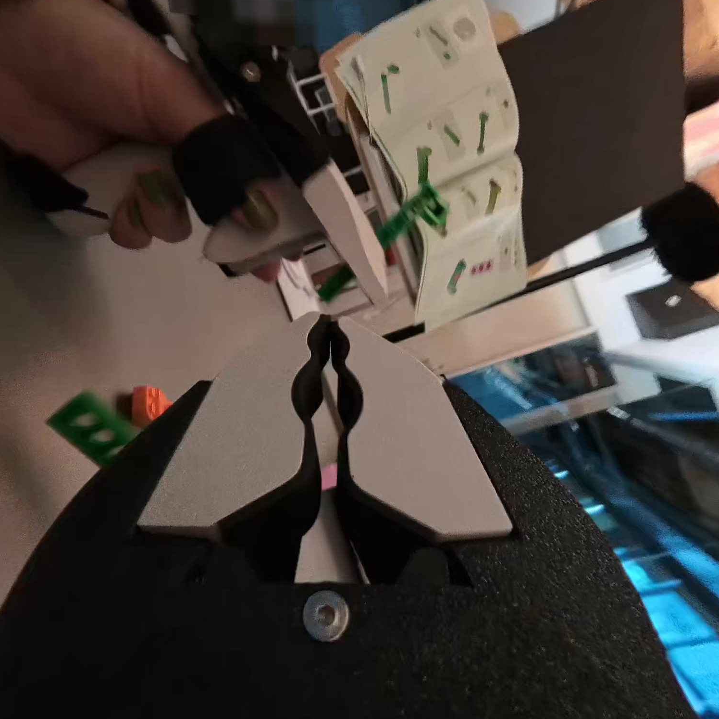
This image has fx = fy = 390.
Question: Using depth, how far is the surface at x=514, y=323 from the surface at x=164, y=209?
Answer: 4028 millimeters

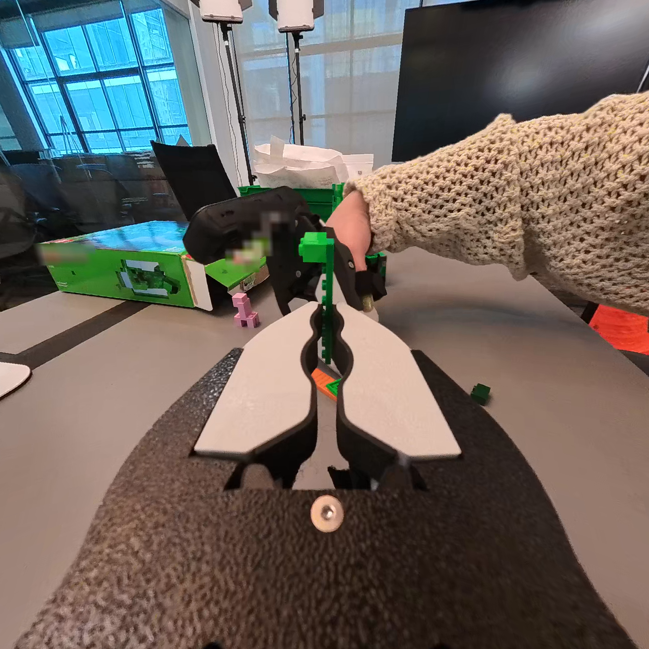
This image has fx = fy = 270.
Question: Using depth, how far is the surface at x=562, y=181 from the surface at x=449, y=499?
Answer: 289 millimeters

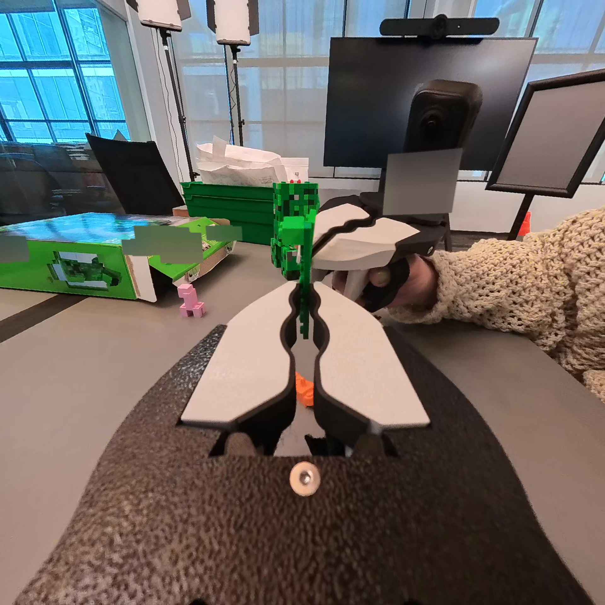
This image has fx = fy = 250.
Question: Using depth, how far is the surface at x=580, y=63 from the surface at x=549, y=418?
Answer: 5221 millimeters

